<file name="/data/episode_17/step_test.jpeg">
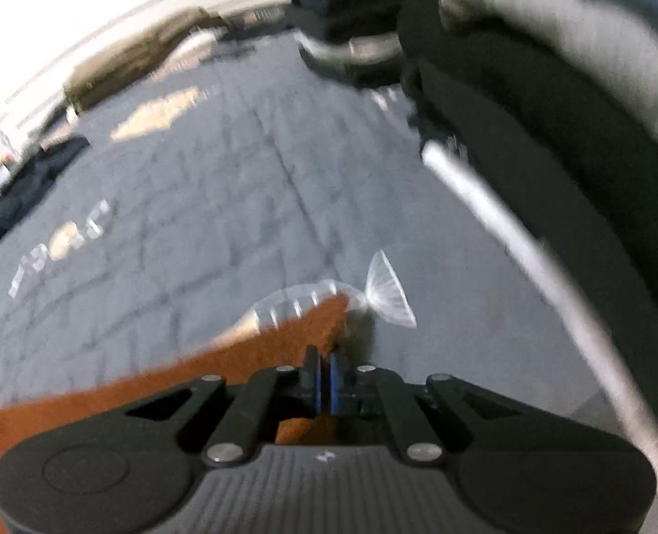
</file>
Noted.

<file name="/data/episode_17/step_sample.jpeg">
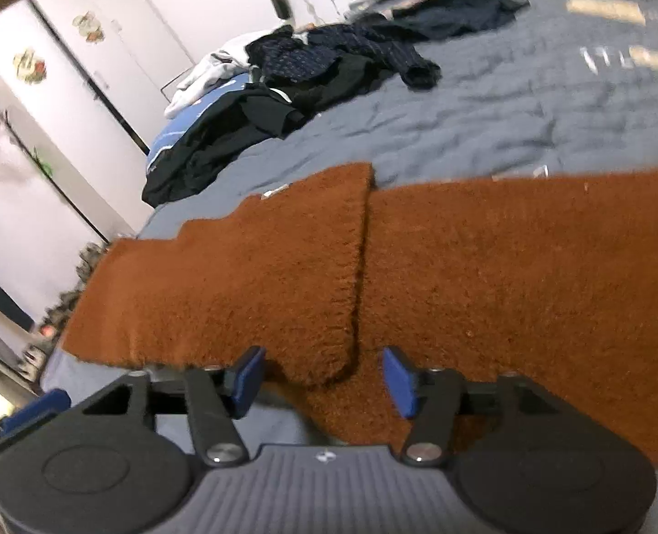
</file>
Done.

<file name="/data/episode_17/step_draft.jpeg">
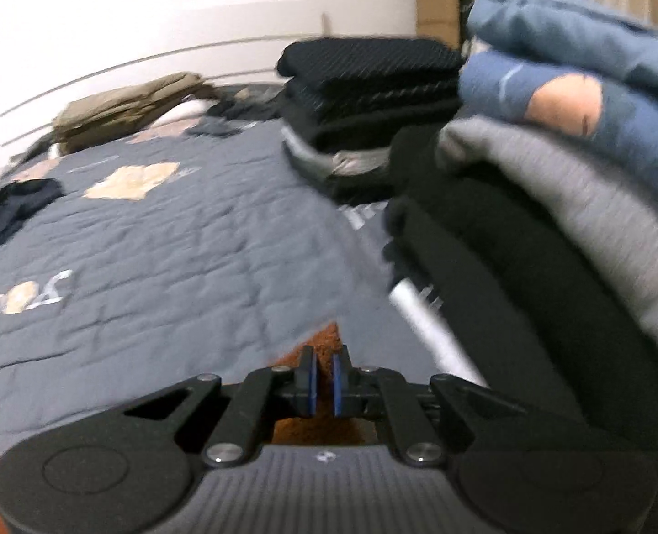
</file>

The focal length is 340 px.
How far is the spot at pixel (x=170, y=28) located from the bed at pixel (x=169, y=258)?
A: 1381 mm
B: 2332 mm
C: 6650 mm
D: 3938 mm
A

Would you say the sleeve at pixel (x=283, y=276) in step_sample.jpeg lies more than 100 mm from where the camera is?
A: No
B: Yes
B

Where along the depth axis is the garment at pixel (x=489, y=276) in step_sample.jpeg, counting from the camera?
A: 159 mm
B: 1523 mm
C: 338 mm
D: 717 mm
A

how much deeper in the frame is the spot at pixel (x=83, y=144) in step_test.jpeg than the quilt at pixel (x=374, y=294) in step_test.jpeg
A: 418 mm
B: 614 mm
A

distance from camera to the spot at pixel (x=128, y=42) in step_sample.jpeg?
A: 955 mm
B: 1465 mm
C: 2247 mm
B

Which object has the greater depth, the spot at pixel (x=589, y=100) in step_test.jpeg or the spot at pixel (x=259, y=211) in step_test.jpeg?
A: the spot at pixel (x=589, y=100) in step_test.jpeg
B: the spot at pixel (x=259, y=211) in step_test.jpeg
B

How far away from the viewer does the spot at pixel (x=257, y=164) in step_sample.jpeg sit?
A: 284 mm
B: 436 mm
B

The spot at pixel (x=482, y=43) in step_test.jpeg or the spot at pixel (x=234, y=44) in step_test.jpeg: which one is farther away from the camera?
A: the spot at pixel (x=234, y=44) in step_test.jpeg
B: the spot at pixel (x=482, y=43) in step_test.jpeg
A

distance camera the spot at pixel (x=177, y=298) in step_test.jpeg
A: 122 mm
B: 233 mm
B

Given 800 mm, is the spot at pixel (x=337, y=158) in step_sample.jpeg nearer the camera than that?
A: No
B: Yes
B

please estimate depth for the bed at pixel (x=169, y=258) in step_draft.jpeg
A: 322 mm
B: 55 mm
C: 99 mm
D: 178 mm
A

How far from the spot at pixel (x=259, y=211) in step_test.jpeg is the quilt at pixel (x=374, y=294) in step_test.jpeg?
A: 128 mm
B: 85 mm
A

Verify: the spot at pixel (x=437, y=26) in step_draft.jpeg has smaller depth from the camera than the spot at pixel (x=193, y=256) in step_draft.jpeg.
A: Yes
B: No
B

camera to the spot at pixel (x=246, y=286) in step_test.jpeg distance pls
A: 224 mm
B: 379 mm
A

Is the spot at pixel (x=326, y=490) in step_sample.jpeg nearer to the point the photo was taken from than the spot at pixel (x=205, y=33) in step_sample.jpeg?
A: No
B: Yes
B

